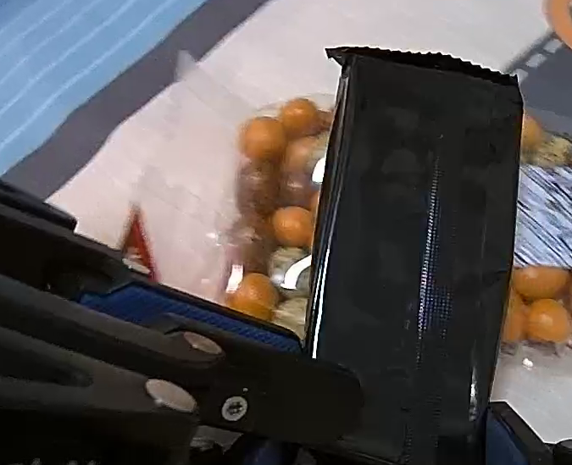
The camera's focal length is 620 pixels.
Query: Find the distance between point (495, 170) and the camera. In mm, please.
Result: Estimated at 144 mm.
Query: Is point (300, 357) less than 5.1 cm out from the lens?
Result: No.
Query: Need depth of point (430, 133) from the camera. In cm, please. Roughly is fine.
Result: Somewhere near 15 cm.
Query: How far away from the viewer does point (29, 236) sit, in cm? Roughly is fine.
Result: About 12 cm from the camera.
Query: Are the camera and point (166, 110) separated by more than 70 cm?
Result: No.
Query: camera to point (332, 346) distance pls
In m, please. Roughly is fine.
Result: Estimated at 0.13 m.
